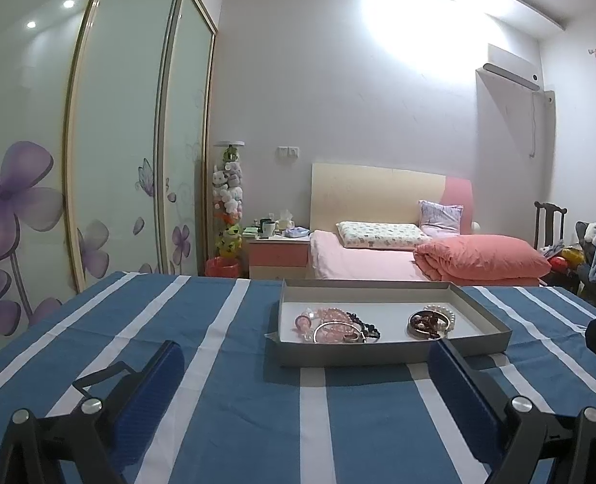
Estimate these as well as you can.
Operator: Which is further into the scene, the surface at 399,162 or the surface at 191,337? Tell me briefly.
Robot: That would be the surface at 399,162.
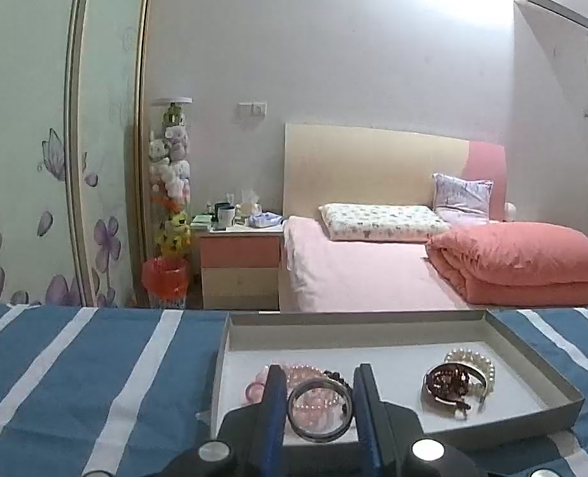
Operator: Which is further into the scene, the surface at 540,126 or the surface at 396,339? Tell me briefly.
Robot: That would be the surface at 540,126.
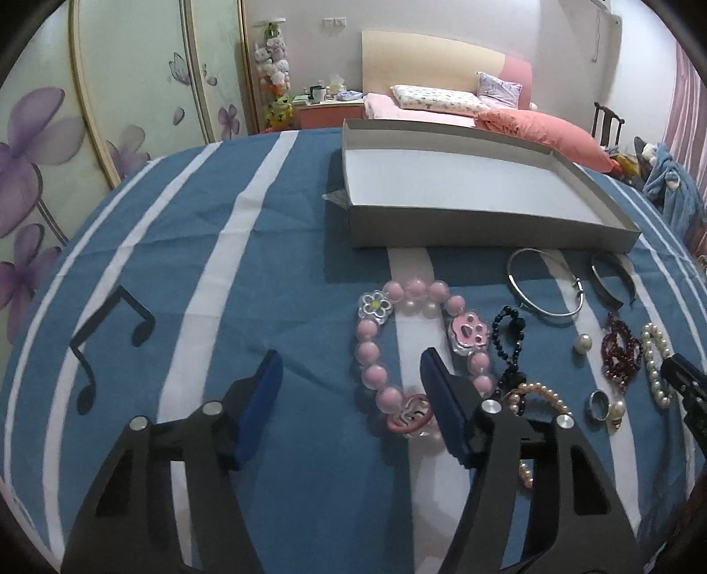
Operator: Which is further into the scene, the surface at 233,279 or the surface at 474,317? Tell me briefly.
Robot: That would be the surface at 233,279.
